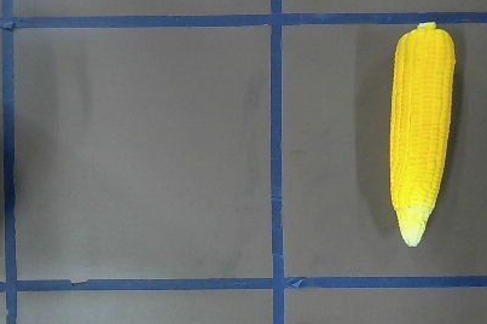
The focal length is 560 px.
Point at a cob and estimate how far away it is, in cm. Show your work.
Pixel: (423, 79)
Opposite edges: (410, 246), (427, 23)
Apparent size = √((427 - 410)² + (246 - 23)²) = 224 px
Real size ≈ 18.8 cm
Depth = focal length × real size / apparent size = 560 × 18.8 / 224 = 47.0 cm
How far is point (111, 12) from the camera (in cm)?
50.4
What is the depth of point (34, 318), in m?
0.517
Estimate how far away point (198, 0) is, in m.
0.503
